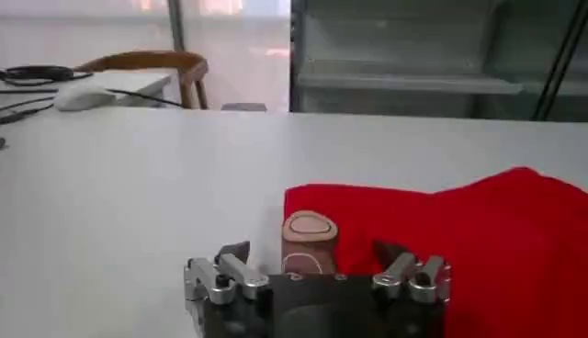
Distance of the red T-shirt at [458, 230] from the lens? Reply in plain English.
The camera is separated from the red T-shirt at [458, 230] by 26.8 centimeters.
Distance of point [539, 130] from the lens? Reply in plain English.
The camera is separated from point [539, 130] by 52.8 centimeters.
Distance of point [201, 16] from the lens? Reply in plain English.
The camera is separated from point [201, 16] by 169.9 centimeters.
Distance of point [489, 21] from the lens? Reply in plain English.
The camera is separated from point [489, 21] by 141.1 centimeters.
Distance of point [382, 194] from the lens? Reply in plain English.
The camera is separated from point [382, 194] by 31.1 centimeters.
Distance of point [337, 176] from the lens? Reply in plain English.
The camera is separated from point [337, 176] by 36.4 centimeters.
What's the spatial distance between the red T-shirt at [458, 230] and point [201, 16]? Reply in plain English.
The red T-shirt at [458, 230] and point [201, 16] are 183.7 centimeters apart.
Which of point [467, 67] or point [142, 305] is the shorter distance from the camera? Reply in plain English.
Of point [467, 67] and point [142, 305], the shallower in depth is point [142, 305].
